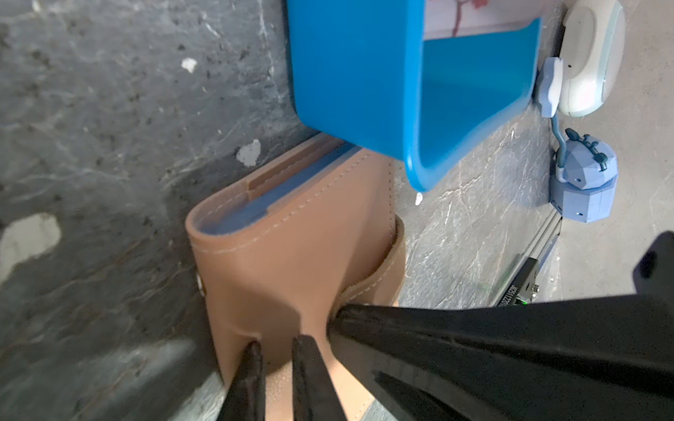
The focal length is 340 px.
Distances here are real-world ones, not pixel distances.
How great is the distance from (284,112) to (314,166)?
17 millimetres

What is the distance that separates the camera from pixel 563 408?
8.0 cm

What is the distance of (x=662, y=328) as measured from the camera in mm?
86

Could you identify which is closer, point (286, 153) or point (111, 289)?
point (111, 289)

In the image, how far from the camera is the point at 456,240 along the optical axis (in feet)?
0.782

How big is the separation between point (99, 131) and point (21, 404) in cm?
5.0

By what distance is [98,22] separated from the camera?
0.174 feet

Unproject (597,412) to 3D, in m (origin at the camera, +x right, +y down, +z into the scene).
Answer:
(0.047, 0.035, 0.078)

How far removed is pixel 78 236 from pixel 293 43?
0.065 metres

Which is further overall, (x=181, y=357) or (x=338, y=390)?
(x=338, y=390)

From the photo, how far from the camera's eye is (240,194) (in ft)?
0.278

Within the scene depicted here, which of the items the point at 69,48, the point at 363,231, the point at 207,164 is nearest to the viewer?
the point at 69,48

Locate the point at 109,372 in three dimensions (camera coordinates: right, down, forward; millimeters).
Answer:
(-50, 33, 72)

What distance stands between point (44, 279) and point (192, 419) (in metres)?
0.057

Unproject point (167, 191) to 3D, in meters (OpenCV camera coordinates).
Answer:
(-0.038, -0.004, 0.072)

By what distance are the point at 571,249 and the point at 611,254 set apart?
4.7 centimetres

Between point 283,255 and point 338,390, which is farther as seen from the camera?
point 338,390

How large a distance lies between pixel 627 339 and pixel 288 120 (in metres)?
0.088

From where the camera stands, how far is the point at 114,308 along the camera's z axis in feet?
0.227

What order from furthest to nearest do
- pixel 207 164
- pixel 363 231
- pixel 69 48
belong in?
pixel 363 231 → pixel 207 164 → pixel 69 48

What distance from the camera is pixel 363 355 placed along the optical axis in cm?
10.8

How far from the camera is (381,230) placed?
0.125 m

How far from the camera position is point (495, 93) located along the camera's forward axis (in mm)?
125
